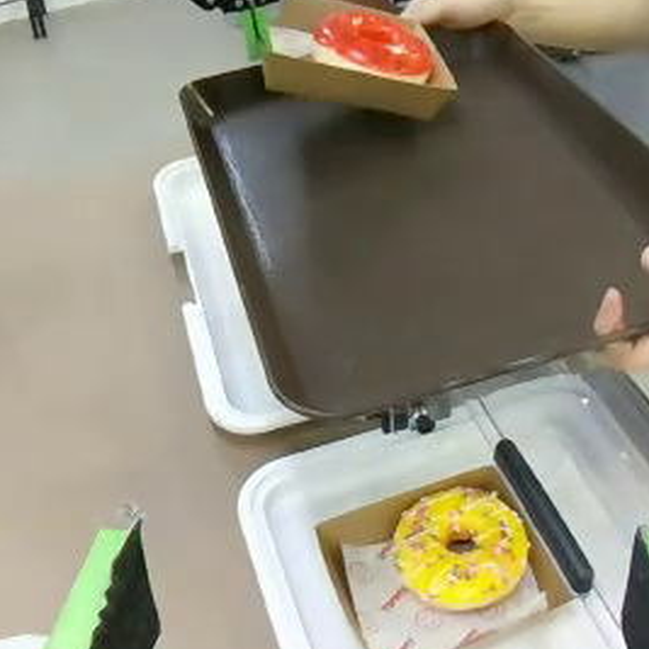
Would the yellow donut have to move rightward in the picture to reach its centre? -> No.
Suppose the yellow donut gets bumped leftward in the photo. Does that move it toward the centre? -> Yes.
